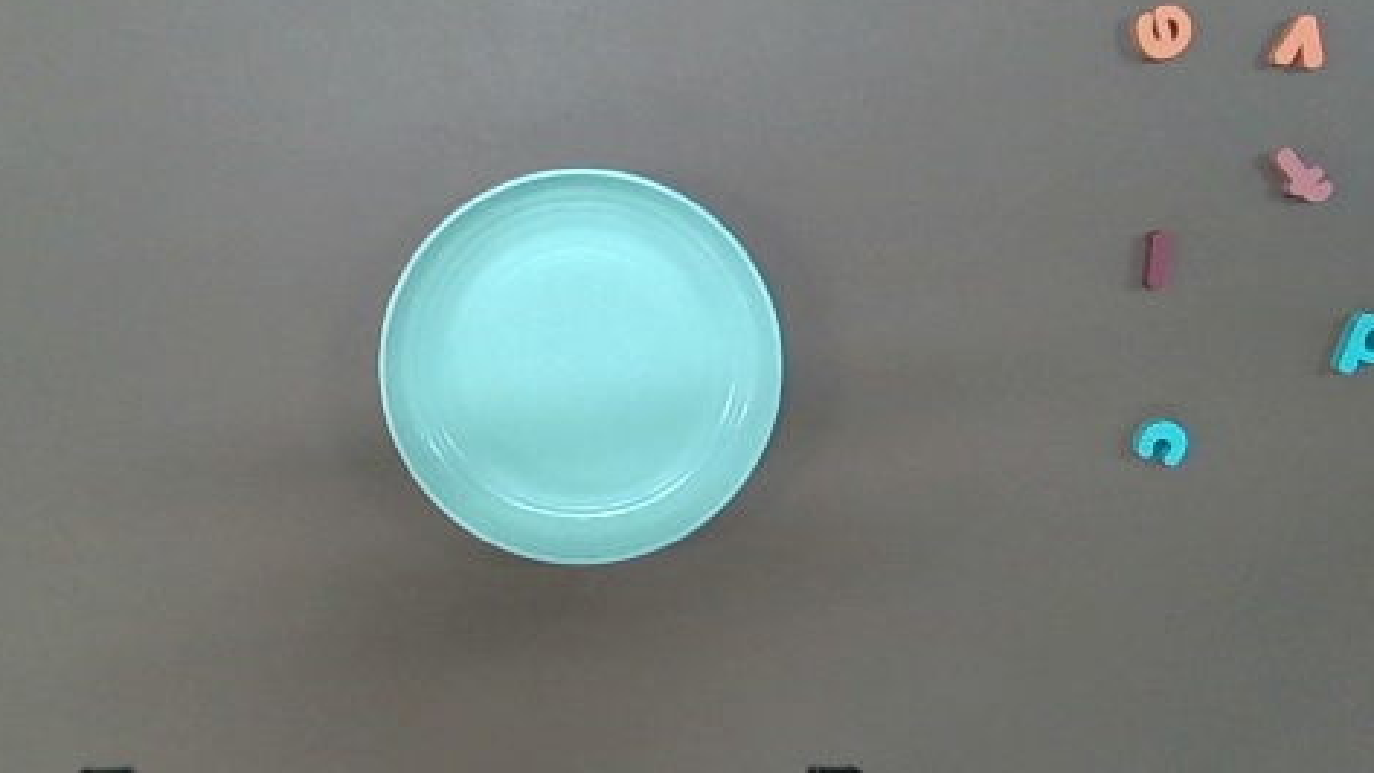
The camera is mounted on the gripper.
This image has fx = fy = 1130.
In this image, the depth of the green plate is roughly 571 millimetres.
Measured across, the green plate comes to 197 millimetres.
